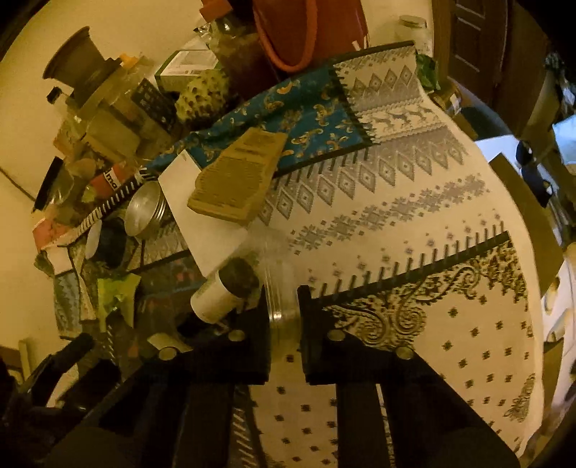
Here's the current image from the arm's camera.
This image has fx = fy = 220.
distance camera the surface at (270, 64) The surface at (270, 64) sits about 173 mm away.
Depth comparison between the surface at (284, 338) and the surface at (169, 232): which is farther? The surface at (169, 232), by depth.
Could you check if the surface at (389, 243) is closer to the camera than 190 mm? Yes
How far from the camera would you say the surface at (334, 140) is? It's about 167 mm away.
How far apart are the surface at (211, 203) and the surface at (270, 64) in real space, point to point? 166 mm
